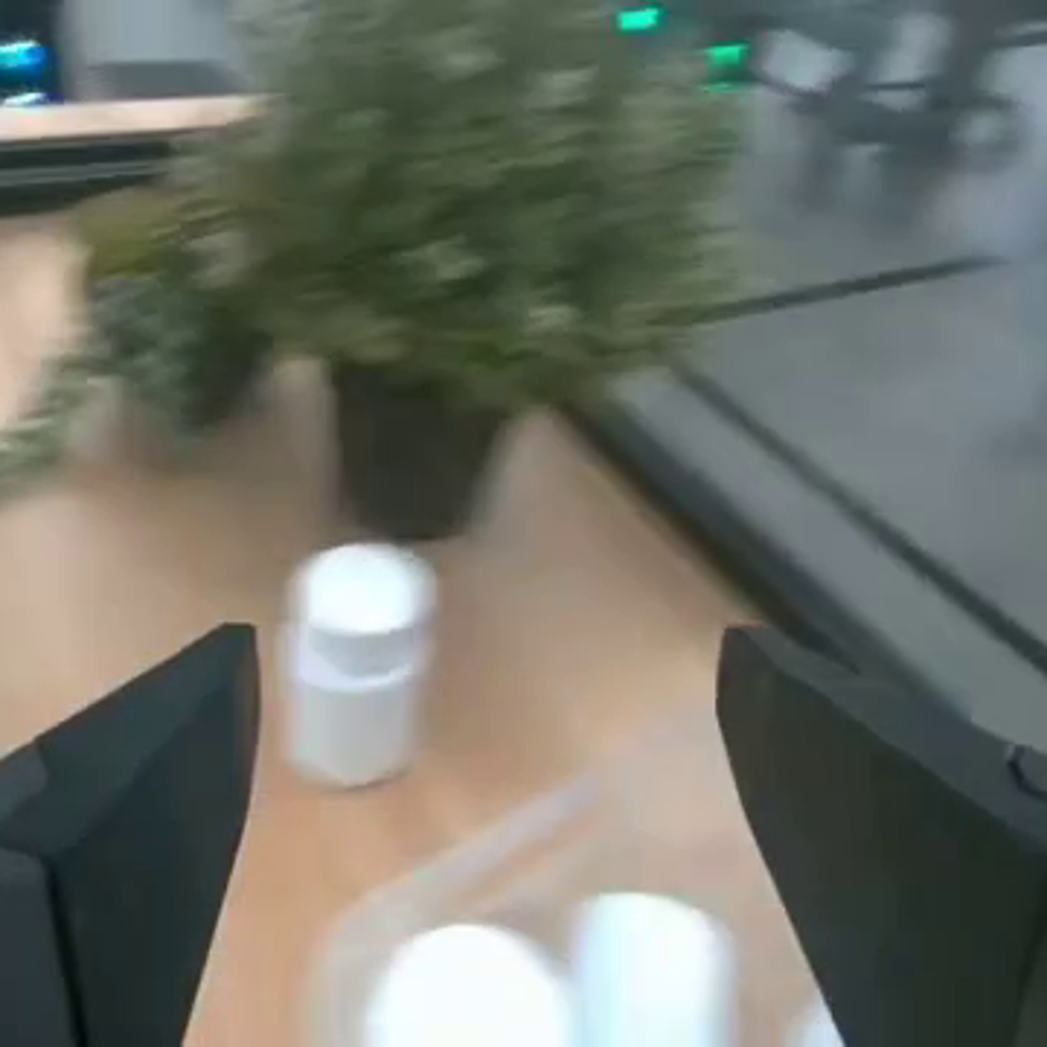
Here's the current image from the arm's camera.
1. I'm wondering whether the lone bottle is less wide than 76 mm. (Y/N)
Y
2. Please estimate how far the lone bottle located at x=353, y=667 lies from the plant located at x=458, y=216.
127 mm
